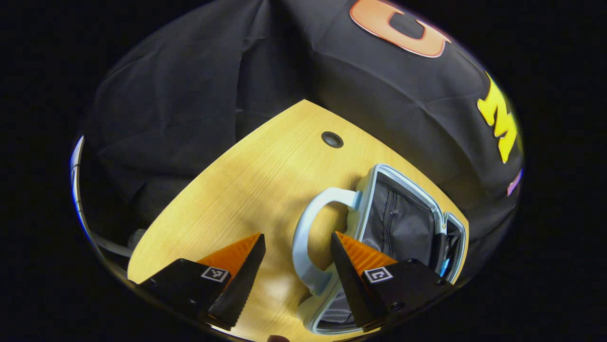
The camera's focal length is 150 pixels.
### Tell me the distance from the viewpoint to the suitcase at (403, 223). Answer in a sentence.
From the lens, the suitcase at (403, 223) is about 19.6cm away.

### Which is at less depth: pixel (372, 115) or pixel (324, 225)? Answer in a sentence.
Between pixel (372, 115) and pixel (324, 225), the one closer to the camera is pixel (324, 225).

### ok so the yellow wooden table at (246, 180) and pixel (200, 231), which one is further away from the camera in this shot
Answer in a sentence.
Of the yellow wooden table at (246, 180) and pixel (200, 231), the one with the larger depth is the yellow wooden table at (246, 180).

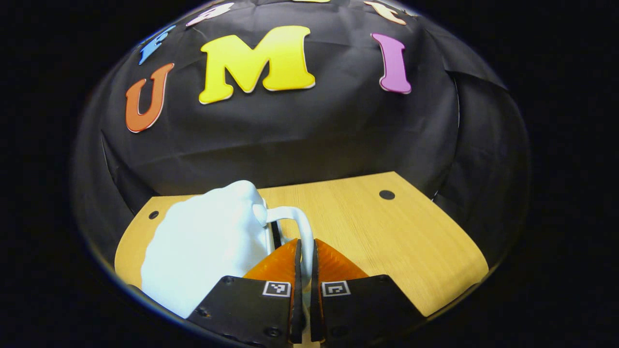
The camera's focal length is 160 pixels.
### Tell me the distance from the viewpoint to pixel (393, 269). Answer in a sentence.
From the lens, pixel (393, 269) is about 19.1cm away.

### Which is at less depth: pixel (286, 284) or pixel (322, 149)? Answer in a sentence.
Between pixel (286, 284) and pixel (322, 149), the one closer to the camera is pixel (286, 284).

### ok so pixel (326, 165) and pixel (405, 233), which one is further away from the camera in this shot
Answer in a sentence.
Of pixel (326, 165) and pixel (405, 233), the one with the larger depth is pixel (326, 165).

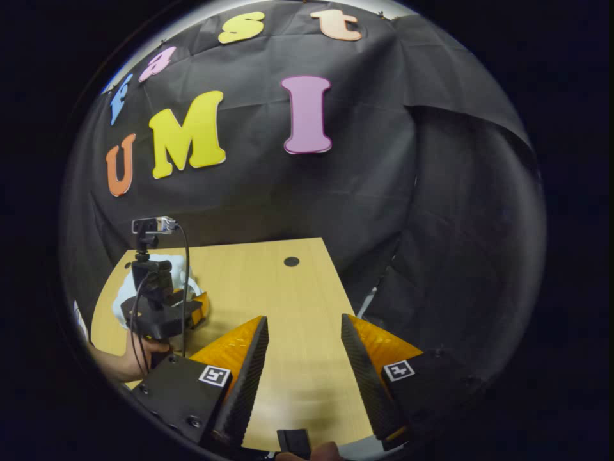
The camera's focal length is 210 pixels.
### Tell me the distance from the viewpoint to pixel (244, 148). Answer in a sentence.
From the lens, pixel (244, 148) is about 67.3cm away.

### Which is at less depth: pixel (342, 233) or pixel (191, 335)? Answer in a sentence.
Between pixel (342, 233) and pixel (191, 335), the one closer to the camera is pixel (191, 335).

### ok so pixel (333, 295) and pixel (369, 180), which one is further away from the camera in this shot
Answer in a sentence.
Of pixel (333, 295) and pixel (369, 180), the one with the larger depth is pixel (369, 180).

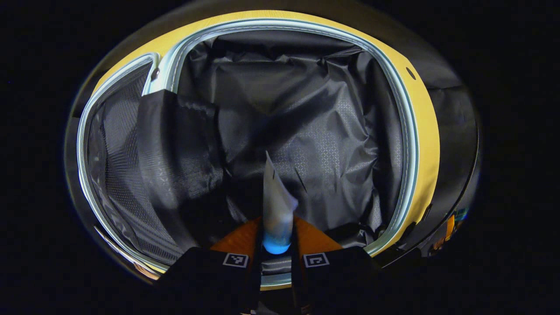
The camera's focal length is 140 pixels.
### Tell me the distance from the viewpoint to pixel (228, 115). Answer in a sentence.
From the lens, pixel (228, 115) is about 15.0cm away.

### Which is at less depth: pixel (313, 235) or pixel (250, 158)? Answer in a sentence.
Between pixel (313, 235) and pixel (250, 158), the one closer to the camera is pixel (313, 235).

### ok so pixel (336, 190) and pixel (258, 247), which one is further away from the camera in this shot
Answer in a sentence.
Of pixel (336, 190) and pixel (258, 247), the one with the larger depth is pixel (336, 190).

